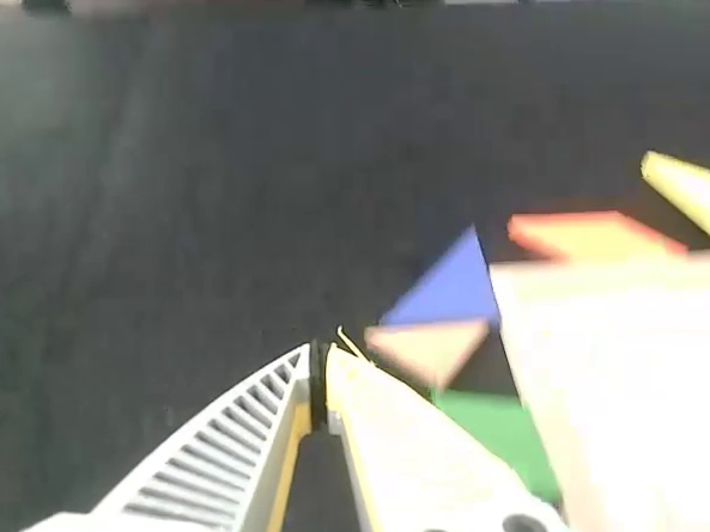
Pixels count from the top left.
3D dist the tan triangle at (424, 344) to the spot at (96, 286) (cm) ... 13.5
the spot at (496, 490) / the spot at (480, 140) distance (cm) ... 22.7
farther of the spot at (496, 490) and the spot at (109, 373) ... spot at (109, 373)
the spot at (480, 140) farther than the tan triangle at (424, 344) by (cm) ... 8.1
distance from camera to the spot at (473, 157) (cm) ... 27.3
